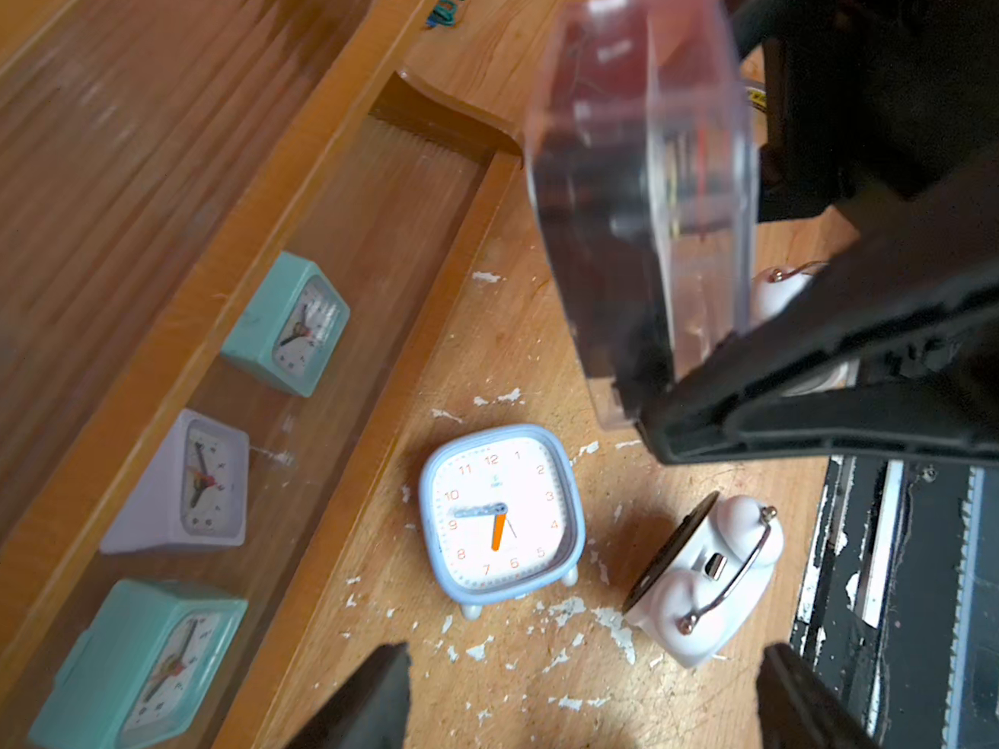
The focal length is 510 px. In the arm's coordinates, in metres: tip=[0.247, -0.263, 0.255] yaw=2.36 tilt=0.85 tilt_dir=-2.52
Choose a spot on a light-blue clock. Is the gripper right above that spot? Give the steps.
Light-blue clock: pixel (139, 669)
Going straight down, the gripper lands at: (504, 611)
Error right in the picture ≈ -0.151 m
Error up in the picture ≈ -0.016 m
Picture right, in the arm's axes = (cos(yaw), sin(yaw)) = (cos(2.36), sin(2.36)) = (-0.710, 0.704)
Picture up, in the arm's axes = (-sin(yaw), cos(yaw)) = (-0.704, -0.710)
Move = error right · picture right + error up · picture up = -0.151 · (-0.710, 0.704) + (-0.016) · (-0.704, -0.710) = (0.118, -0.095) m
Goal = tip + move = (0.247, -0.263) + (0.118, -0.095) = (0.365, -0.358) m
Distance to move = √(0.118² + (-0.095)²) = 0.151 m
Lined up (within 0.02 m)? 0.151 ≥ 0.02, so no
